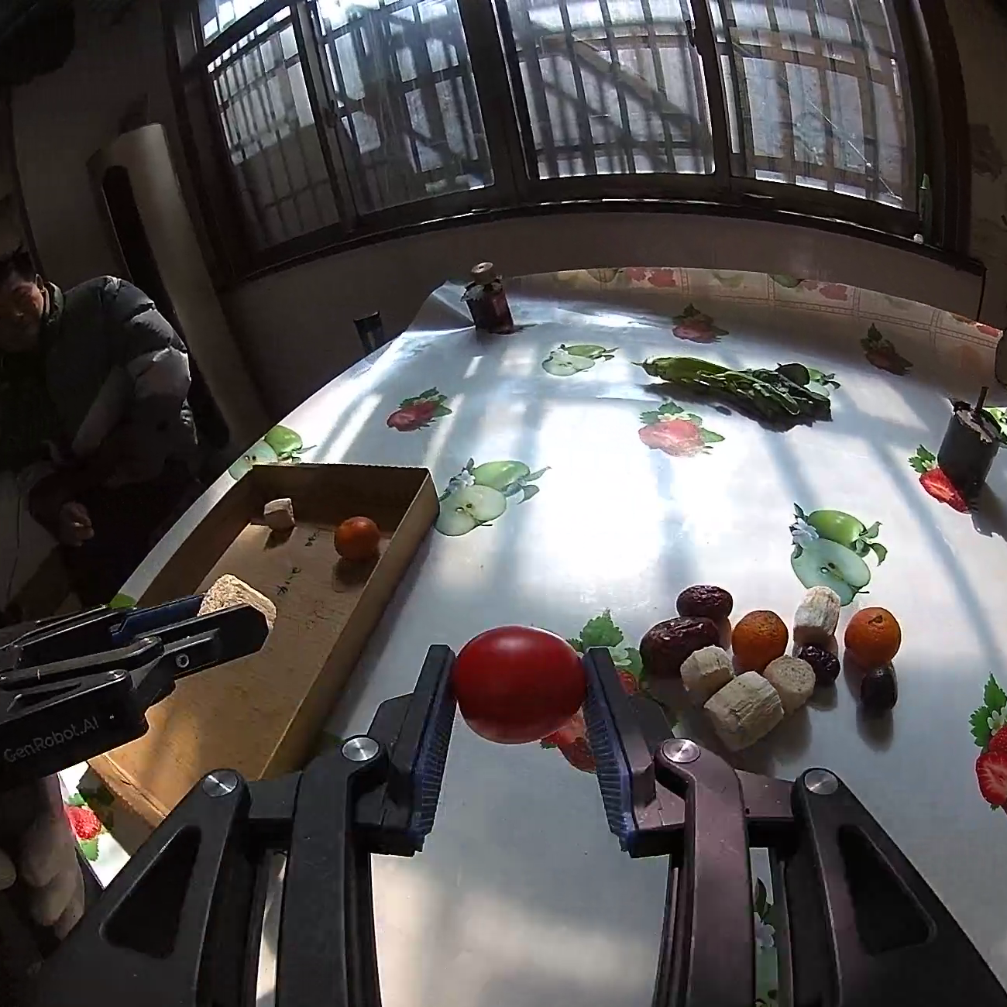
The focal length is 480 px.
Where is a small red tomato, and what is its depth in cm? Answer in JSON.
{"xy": [519, 683], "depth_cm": 10.2}
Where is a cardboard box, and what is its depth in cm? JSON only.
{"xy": [252, 715], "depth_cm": 24.9}
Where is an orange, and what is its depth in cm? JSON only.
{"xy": [760, 637], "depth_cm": 21.5}
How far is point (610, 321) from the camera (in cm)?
60.4
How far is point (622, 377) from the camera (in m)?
0.48
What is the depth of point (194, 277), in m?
1.37
